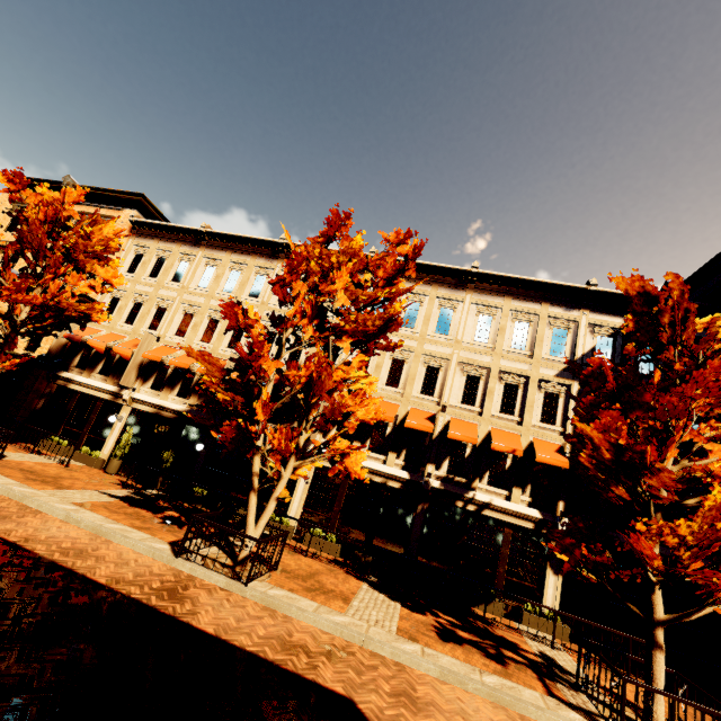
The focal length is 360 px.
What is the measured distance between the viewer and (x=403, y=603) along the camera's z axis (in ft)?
35.4

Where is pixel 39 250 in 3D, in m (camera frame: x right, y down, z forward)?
(-11.59, -3.97, 13.03)

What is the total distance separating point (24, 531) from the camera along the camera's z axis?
8250 mm

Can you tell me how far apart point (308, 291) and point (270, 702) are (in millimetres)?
10073

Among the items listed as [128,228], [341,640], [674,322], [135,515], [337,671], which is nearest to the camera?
[337,671]

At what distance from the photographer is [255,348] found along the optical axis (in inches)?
353

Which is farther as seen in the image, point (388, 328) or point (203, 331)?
point (203, 331)

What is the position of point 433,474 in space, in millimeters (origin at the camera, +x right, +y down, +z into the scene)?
(2957, 4654, 14672)

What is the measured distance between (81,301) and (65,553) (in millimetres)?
17029

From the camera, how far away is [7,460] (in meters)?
13.5

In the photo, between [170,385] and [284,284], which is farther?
[170,385]

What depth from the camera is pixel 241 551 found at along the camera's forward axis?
9617 mm

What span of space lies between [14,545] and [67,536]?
1.28 m

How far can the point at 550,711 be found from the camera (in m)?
6.94

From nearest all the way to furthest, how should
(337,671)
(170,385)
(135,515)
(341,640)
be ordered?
(337,671) < (341,640) < (135,515) < (170,385)

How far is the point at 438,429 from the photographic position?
50.0 ft

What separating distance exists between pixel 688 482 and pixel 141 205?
28410 millimetres

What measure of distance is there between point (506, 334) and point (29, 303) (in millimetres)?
18385

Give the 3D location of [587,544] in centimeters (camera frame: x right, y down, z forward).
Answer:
(563, 457, 895)

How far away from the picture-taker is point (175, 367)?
720 inches

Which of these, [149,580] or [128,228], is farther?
[128,228]

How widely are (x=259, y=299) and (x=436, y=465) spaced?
1209 cm

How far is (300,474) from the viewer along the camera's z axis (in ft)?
34.7
